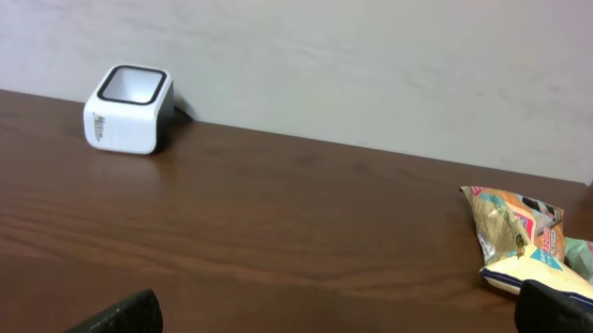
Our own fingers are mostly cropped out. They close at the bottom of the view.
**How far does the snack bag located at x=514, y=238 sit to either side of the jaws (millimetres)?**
right: 191 millimetres

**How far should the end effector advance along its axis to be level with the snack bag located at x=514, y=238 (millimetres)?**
241 millimetres

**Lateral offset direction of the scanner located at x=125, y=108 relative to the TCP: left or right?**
left

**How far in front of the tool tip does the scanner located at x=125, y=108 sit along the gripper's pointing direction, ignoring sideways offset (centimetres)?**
36.0 centimetres

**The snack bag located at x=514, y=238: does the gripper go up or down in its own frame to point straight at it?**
down

